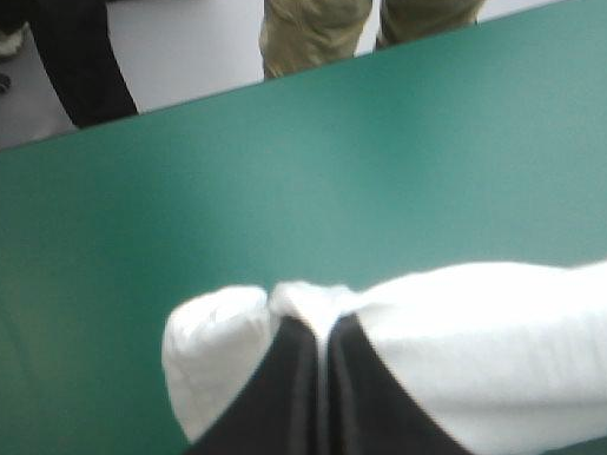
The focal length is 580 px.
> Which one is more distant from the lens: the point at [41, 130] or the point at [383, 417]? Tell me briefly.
The point at [41, 130], I'd say.
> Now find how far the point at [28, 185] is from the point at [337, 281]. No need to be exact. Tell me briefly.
Roughly 32 cm in a straight line.
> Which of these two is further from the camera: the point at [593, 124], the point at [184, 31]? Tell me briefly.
The point at [184, 31] is deeper.
